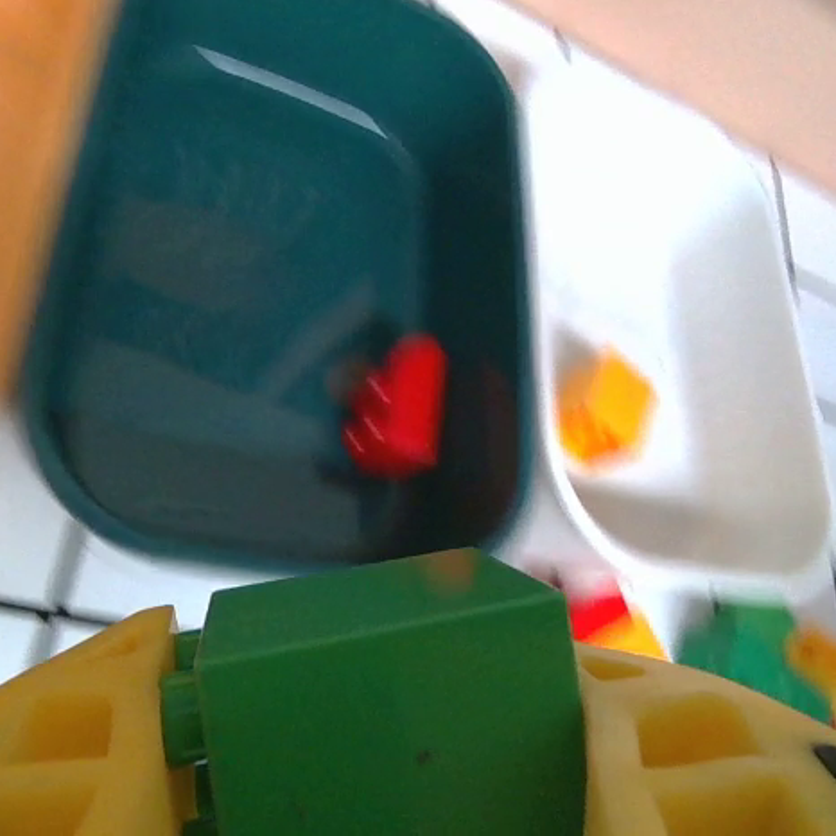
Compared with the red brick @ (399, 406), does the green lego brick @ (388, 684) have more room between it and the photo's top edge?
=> yes
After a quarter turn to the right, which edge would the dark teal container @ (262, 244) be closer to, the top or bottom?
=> top
